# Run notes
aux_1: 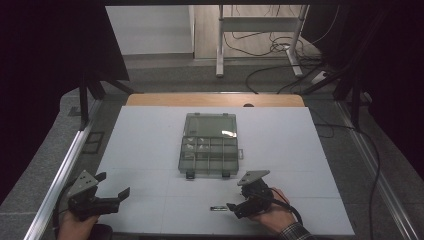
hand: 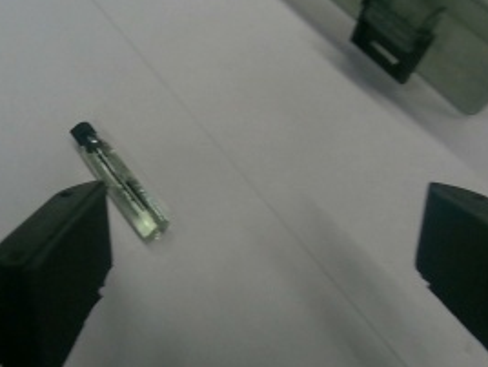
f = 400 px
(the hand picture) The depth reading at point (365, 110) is 15.0 cm.
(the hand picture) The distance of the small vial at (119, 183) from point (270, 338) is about 7.3 cm.
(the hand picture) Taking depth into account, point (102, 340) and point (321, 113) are 11.1 cm apart.
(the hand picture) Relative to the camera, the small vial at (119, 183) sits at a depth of 13.9 cm.
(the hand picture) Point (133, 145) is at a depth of 15.0 cm.
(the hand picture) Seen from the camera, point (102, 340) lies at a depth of 12.7 cm.
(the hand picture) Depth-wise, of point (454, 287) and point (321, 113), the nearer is point (454, 287).
